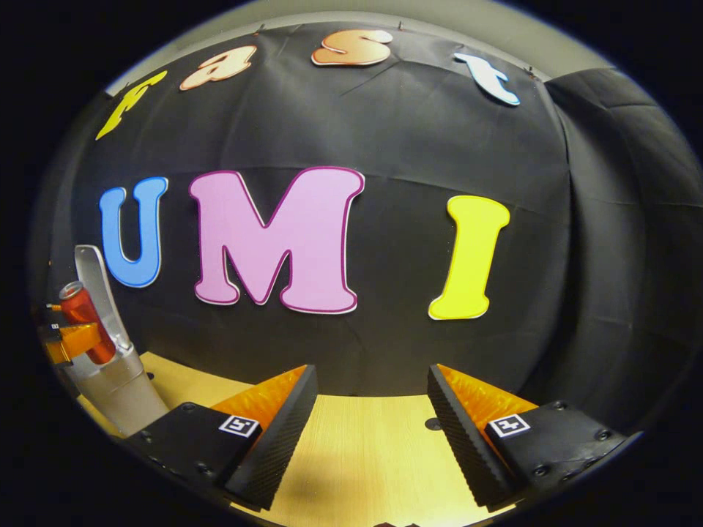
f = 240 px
What's the camera's distance to point [304, 121] in cm? -> 44.3 cm
Checking: how far is point [519, 293] from my camera right now in cm? -> 54.3 cm
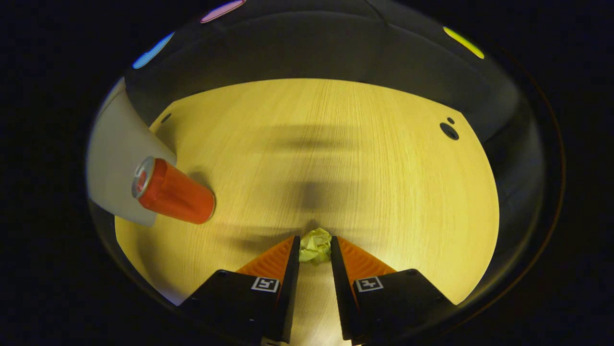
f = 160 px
What's the camera's distance to the yellow crumpled paper at [315, 246] in cm? -> 12.7 cm
Checking: how far is point [399, 108] from my camera right now in cm? -> 22.6 cm
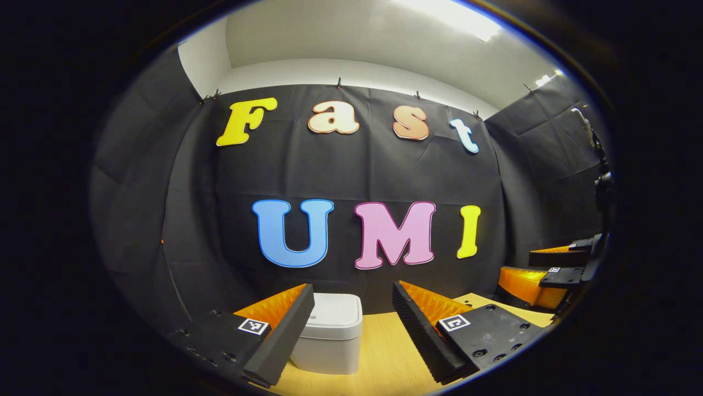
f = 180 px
What's the camera's distance to point [235, 88] in cm? -> 75.3 cm
Checking: how far is point [310, 221] from my camera right now in cm? -> 67.2 cm
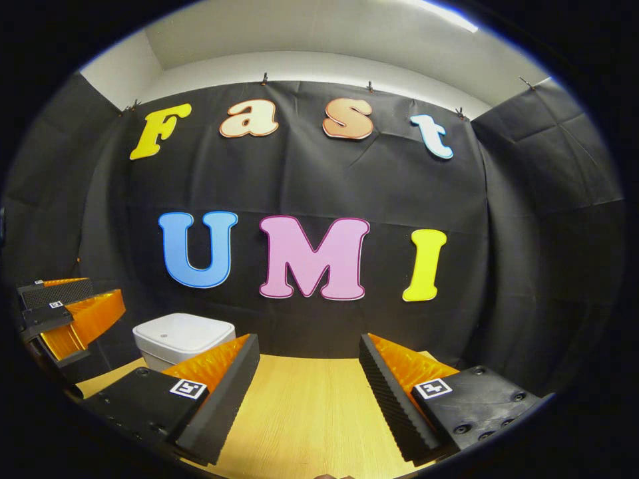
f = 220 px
What's the camera's distance to the black cloth wall at [308, 319] in cm? -> 84.3 cm
Checking: how far is point [144, 232] from my camera right now in cm? -> 75.5 cm
